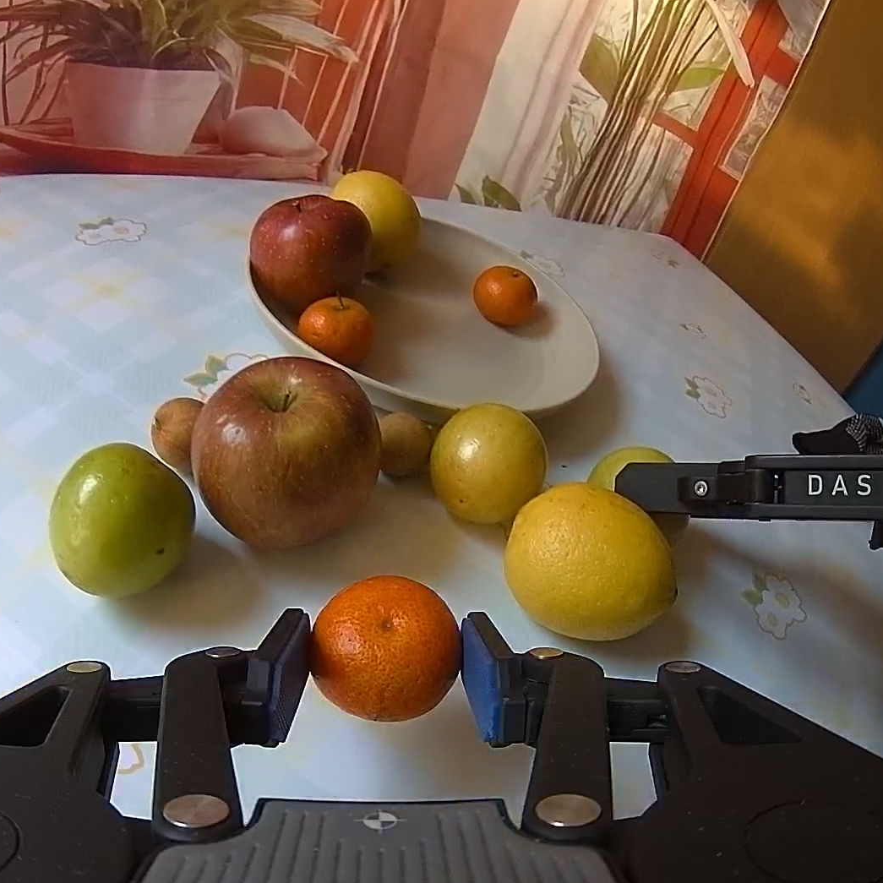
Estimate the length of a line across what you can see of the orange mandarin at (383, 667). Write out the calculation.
Actual size ~ 3.5 cm
Edge pixels: (378, 722), (392, 576)
Size in the image = sqrt((392 - 378)**2 + (722 - 576)**2) = 147 px
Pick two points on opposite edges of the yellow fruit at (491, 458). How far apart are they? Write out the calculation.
Actual size ~ 4.7 cm
Edge pixels: (445, 507), (529, 419)
Size in the image = sqrt((529 - 445)**2 + (507 - 419)**2) = 122 px
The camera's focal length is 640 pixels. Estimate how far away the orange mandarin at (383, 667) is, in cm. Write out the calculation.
Depth = focal length * actual size / size in the image = 640 * 3.5 / 147 = 15.2 cm
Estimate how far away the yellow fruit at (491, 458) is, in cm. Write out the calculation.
Depth = focal length * actual size / size in the image = 640 * 4.7 / 122 = 24.7 cm
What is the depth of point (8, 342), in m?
0.260
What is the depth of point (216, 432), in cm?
18.9
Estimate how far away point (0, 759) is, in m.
0.062
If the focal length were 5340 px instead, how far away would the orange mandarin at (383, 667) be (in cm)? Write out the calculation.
Depth = focal length * actual size / size in the image = 5340 * 3.5 / 147 = 127.1 cm
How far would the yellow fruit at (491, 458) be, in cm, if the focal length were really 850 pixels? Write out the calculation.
Depth = focal length * actual size / size in the image = 850 * 4.7 / 122 = 32.7 cm
